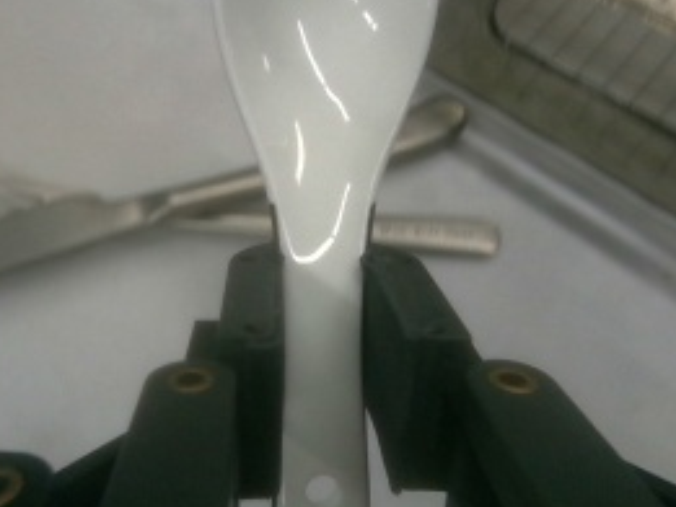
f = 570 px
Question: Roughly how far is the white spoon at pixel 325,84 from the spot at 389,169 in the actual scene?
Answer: Somewhere around 111mm.

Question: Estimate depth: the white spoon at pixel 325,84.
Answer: The depth is 89mm.

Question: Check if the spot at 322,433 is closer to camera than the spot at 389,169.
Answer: Yes

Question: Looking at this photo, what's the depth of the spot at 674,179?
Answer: Looks like 178mm.

